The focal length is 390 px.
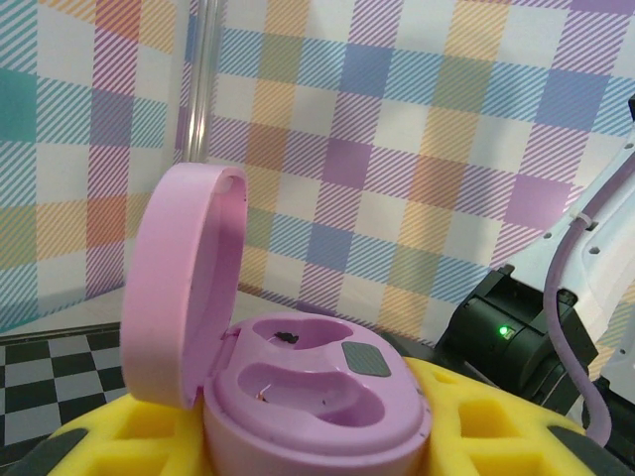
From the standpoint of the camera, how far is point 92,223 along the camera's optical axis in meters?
0.662

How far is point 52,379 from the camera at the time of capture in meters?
0.400

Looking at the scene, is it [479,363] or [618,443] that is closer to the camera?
[479,363]

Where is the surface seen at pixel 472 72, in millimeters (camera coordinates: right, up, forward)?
(282, 292, 678)

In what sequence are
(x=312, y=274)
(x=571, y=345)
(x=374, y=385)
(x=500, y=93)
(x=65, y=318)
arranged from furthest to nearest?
(x=312, y=274)
(x=500, y=93)
(x=65, y=318)
(x=571, y=345)
(x=374, y=385)

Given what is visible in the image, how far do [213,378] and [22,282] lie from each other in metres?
0.646

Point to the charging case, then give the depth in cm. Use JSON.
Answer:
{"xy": [317, 397], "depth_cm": 6.5}

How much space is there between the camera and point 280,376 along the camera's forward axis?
0.221 feet

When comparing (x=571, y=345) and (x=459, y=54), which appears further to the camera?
(x=459, y=54)

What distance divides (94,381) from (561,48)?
0.820 m

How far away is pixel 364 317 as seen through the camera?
0.817 metres

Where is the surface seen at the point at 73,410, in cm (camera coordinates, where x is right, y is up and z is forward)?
(-22.6, -16.3, 36.7)

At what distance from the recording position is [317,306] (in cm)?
84.7

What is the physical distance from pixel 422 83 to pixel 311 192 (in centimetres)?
29.4

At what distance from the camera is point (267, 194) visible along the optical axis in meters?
0.839

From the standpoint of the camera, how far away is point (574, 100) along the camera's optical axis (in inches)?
25.11

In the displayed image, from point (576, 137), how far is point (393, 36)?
362mm

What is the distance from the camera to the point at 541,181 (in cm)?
67.4
